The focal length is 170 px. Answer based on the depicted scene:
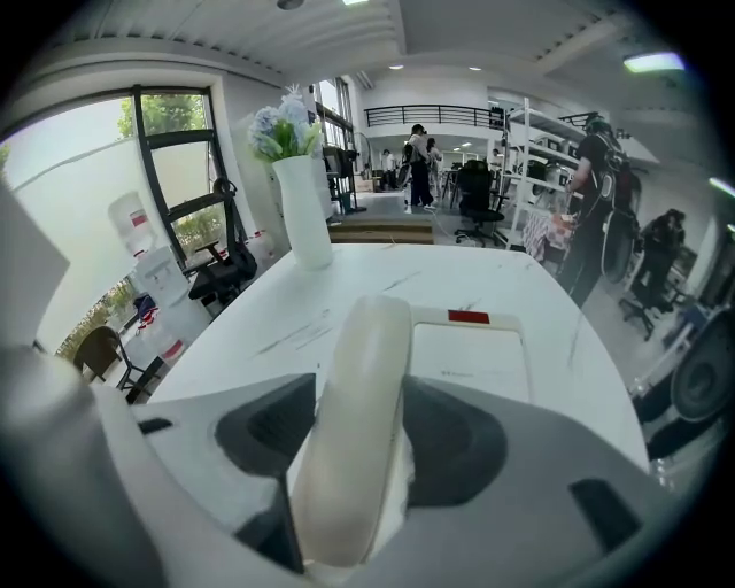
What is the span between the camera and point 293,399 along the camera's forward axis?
2.96 inches

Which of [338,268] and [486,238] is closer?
[338,268]

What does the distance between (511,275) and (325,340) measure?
0.39 metres

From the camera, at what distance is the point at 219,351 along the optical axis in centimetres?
22.1

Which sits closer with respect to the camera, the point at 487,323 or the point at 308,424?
the point at 308,424

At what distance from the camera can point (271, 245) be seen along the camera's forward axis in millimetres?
2107

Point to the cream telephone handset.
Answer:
(365, 338)

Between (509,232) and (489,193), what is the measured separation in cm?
63.7

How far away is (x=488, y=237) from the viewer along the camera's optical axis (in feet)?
7.30

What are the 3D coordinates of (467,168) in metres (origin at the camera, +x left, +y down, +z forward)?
(-1.552, -1.818, 1.935)

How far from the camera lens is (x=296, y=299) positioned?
313mm

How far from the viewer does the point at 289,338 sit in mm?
239

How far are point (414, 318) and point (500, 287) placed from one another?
0.25 metres

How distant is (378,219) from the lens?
273.6cm

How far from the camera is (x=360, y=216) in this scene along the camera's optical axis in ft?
9.80

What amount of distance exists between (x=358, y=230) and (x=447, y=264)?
8.185 ft

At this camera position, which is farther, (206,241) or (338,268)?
(206,241)

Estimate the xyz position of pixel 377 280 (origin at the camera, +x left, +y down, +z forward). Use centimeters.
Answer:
(-3.3, -2.6, 33.3)
